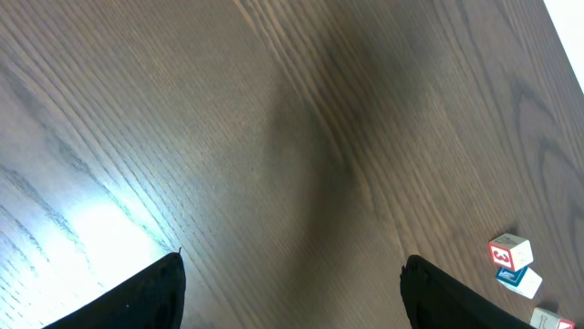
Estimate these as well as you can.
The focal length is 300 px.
Would the horizontal pixel coordinate of the centre be larger than that of the red-faced cube at (509, 247)?
no
Should the camera pan left to bring the red-faced cube at (509, 247) to the centre of the shot?
no
Is a right pan the correct fix for the blue-faced cube at (522, 281) being off-centre?
yes
